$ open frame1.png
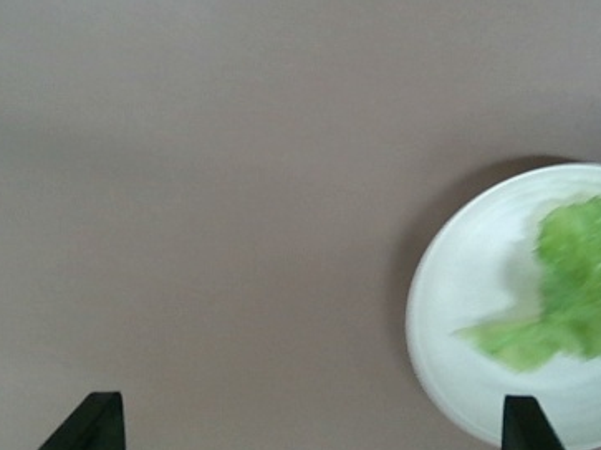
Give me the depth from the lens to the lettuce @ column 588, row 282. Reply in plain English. The depth is 0.454 meters.
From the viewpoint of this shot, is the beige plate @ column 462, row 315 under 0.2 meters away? no
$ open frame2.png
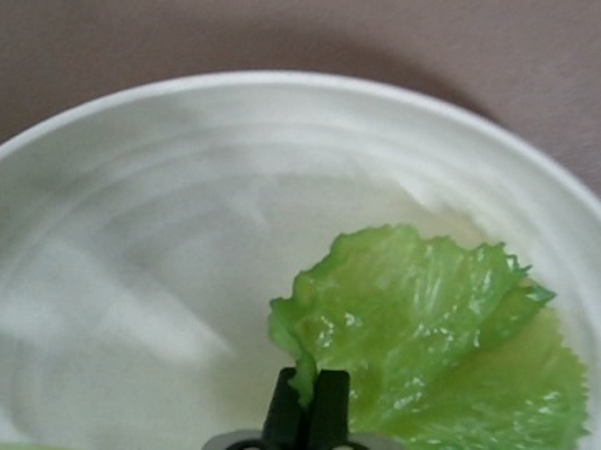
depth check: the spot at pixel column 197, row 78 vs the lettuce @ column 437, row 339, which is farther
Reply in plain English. The lettuce @ column 437, row 339.
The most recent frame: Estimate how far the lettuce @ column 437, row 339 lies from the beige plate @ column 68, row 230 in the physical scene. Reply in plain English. 0.103 meters
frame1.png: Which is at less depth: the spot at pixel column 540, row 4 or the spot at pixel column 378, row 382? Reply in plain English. It's the spot at pixel column 540, row 4.
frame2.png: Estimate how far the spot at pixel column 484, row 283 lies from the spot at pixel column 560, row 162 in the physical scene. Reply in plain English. Somewhere around 0.043 meters.
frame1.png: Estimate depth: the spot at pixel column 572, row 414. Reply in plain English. Somewhere near 0.487 meters.
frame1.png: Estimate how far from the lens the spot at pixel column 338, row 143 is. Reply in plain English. Close to 0.458 meters.
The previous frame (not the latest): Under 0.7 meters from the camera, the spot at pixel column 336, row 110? yes
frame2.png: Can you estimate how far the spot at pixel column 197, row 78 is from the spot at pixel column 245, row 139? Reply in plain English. 0.026 meters
